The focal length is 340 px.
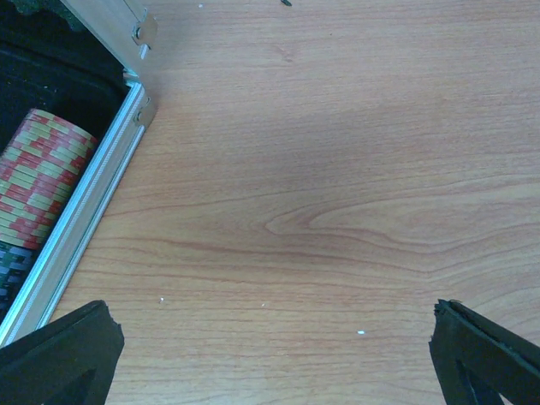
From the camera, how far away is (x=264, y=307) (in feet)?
0.631

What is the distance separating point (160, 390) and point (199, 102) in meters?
0.177

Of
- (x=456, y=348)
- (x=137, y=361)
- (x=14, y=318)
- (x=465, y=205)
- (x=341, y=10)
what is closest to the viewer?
(x=456, y=348)

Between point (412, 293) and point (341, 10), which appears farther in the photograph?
point (341, 10)

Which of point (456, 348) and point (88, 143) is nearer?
point (456, 348)

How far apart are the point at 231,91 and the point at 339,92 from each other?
7.4cm

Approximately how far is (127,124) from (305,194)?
113 mm

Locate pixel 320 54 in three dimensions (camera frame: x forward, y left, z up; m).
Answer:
(0.237, -0.036, 0.105)

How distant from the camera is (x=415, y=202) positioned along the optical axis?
20.8 centimetres

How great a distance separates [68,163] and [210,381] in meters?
0.141

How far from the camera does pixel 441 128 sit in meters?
0.222

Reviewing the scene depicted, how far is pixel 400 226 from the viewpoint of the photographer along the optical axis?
204 mm

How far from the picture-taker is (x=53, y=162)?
0.173m

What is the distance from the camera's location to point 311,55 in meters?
0.237

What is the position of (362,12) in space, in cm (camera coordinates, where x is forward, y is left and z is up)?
(24.7, -6.9, 14.1)

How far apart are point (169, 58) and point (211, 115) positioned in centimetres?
5.6

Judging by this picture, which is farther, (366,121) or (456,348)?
(366,121)

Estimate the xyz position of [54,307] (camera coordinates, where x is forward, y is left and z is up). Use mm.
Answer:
(187, 121, -59)

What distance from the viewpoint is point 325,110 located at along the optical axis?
225 mm

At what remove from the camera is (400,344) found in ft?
0.613

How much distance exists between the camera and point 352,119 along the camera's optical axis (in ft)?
0.734

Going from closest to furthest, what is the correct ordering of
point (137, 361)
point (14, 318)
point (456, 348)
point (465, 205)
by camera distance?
point (456, 348) → point (14, 318) → point (137, 361) → point (465, 205)

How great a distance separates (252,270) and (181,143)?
0.094 meters
